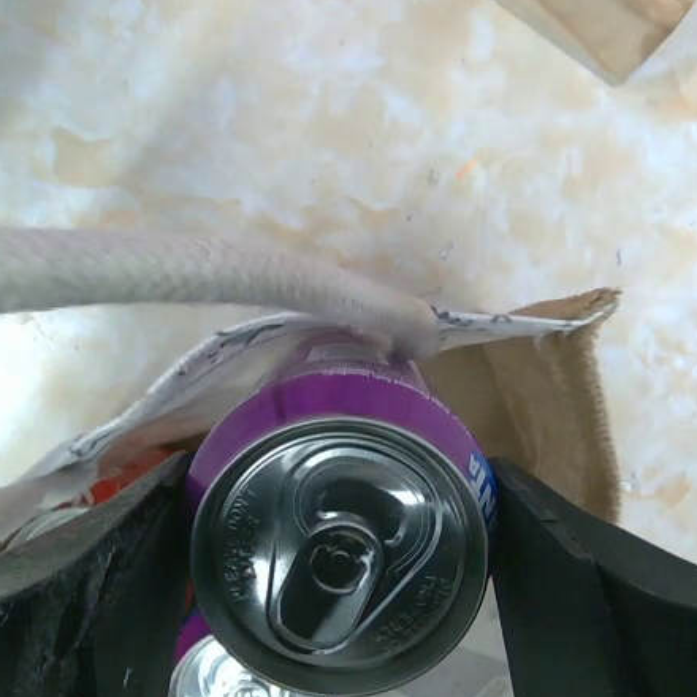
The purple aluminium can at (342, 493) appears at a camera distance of one hundred thirteen millimetres.
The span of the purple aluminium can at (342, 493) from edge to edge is sixty-two millimetres.
